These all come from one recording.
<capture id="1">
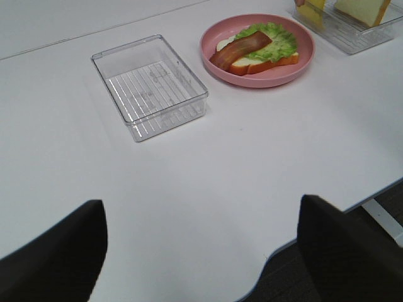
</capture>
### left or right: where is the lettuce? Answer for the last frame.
right

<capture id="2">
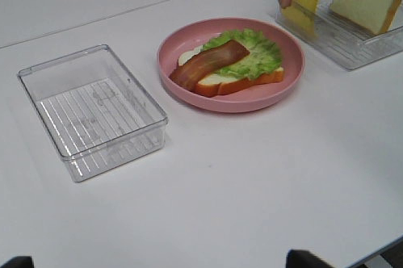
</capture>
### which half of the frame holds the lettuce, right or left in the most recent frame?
right

